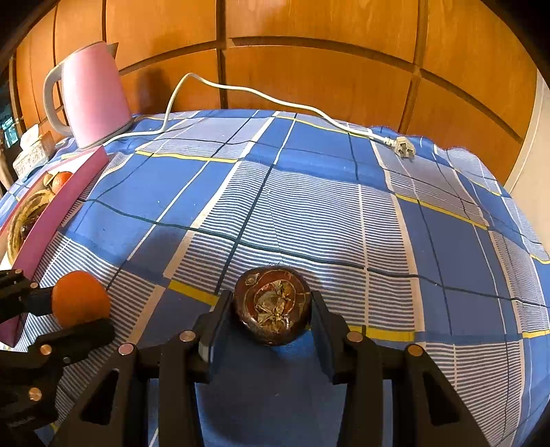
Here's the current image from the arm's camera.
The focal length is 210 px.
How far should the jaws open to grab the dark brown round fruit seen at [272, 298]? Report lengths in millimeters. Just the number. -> 39
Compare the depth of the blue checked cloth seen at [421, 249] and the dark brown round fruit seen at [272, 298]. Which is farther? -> blue checked cloth
